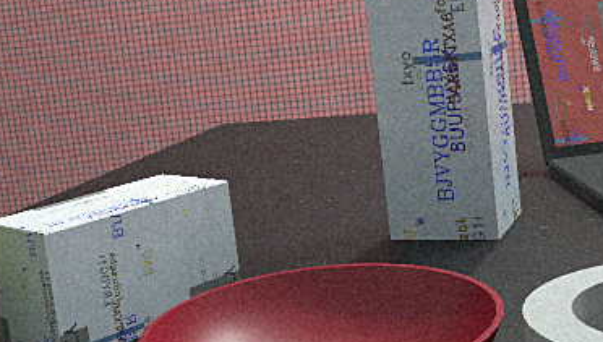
* **Distance (the spot at pixel (527, 153), the box at (109, 263)) (cm):** 49
* **the spot at pixel (576, 104) distance to camera (cm):** 81
* **estimated depth of the box at (109, 263) (cm):** 52
* **greater camera distance (the spot at pixel (521, 112), the spot at pixel (365, 180)):** spot at pixel (521, 112)
* **the spot at pixel (527, 153) z distance from camera (cm):** 90
* **the spot at pixel (386, 300) camera distance (cm):** 49
* **the spot at pixel (65, 268) distance to camera (cm):** 50
* **estimated depth of the spot at pixel (535, 7) (cm):** 84
